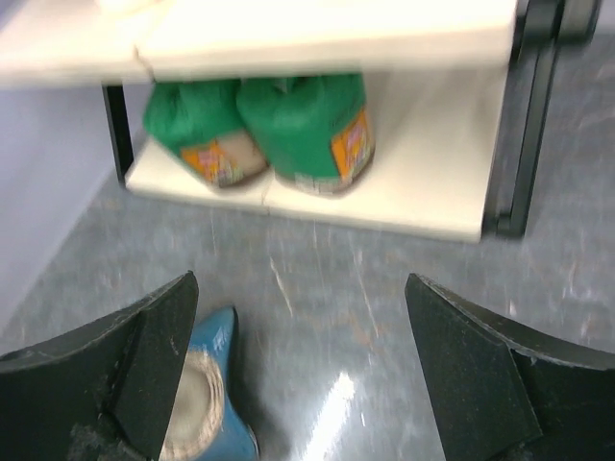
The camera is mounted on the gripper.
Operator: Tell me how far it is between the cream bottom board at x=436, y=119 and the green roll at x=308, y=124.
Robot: 165 mm
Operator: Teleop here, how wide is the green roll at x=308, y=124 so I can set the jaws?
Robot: 111 mm
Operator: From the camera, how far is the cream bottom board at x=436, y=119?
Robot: 394 mm
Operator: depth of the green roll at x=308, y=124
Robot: 305 mm
